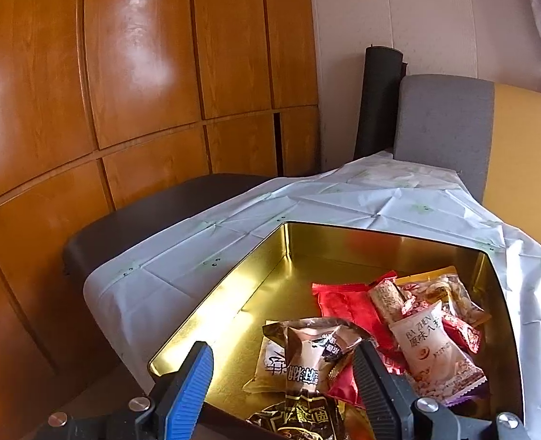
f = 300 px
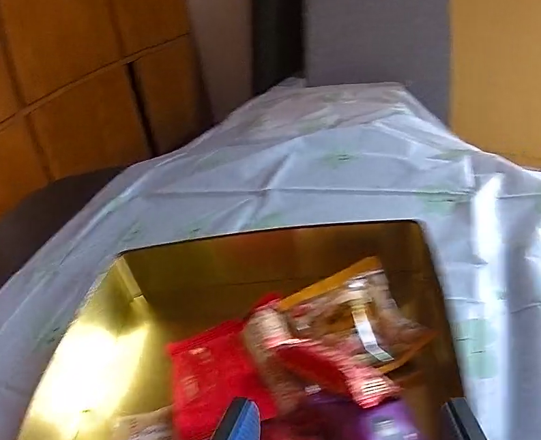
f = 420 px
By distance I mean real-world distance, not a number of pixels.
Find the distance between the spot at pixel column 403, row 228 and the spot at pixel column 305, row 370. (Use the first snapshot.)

approx. 14.4 inches

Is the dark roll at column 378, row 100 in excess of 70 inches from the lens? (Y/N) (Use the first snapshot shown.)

N

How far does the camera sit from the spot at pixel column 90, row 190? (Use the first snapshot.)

approx. 27.3 inches

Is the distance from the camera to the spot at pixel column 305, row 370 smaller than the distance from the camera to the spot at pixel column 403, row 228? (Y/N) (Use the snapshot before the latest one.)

Y

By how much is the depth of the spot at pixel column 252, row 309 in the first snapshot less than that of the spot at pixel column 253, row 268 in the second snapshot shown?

1.9 inches

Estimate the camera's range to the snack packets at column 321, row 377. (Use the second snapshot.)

approx. 8.5 inches

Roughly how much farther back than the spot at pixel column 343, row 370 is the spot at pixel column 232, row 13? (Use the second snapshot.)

approx. 45.1 inches

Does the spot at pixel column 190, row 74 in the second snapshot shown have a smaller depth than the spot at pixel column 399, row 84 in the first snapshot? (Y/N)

N

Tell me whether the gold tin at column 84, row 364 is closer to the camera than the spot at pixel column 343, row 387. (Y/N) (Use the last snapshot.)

N

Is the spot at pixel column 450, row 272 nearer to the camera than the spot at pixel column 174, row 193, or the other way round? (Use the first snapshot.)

the spot at pixel column 450, row 272

